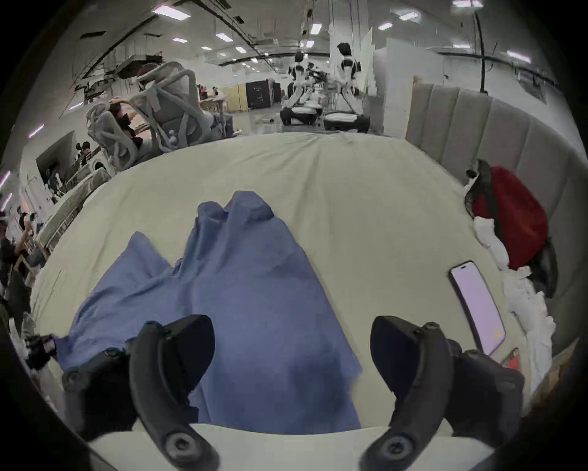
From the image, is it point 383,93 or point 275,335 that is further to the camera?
point 383,93

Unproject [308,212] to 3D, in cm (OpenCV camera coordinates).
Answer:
(2.6, -4.1, 30.8)

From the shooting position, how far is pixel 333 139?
0.64 m

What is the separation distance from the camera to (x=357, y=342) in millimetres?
157

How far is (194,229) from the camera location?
265 mm

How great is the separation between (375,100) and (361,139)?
268.9 centimetres

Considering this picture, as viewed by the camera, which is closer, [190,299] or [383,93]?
[190,299]

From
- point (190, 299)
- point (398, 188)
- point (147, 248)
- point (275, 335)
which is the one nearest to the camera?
point (275, 335)

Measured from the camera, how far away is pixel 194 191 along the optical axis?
39.6cm

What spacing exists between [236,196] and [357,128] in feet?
8.34

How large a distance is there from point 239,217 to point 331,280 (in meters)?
0.18

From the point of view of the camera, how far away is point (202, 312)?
0.17 meters

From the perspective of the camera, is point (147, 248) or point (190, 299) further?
point (147, 248)

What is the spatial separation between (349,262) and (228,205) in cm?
24.5

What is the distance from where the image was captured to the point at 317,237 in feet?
0.87

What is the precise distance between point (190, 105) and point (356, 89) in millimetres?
2353

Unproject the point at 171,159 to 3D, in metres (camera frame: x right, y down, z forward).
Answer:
(-0.598, -0.374, 0.663)

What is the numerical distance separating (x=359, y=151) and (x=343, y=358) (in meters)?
0.61

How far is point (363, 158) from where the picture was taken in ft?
1.61

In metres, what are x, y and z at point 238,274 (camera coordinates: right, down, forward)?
(-0.069, 0.048, 0.206)

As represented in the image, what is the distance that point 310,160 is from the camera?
475mm

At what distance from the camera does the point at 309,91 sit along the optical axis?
2.63 meters

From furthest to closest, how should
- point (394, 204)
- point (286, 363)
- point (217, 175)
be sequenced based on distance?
point (217, 175), point (394, 204), point (286, 363)
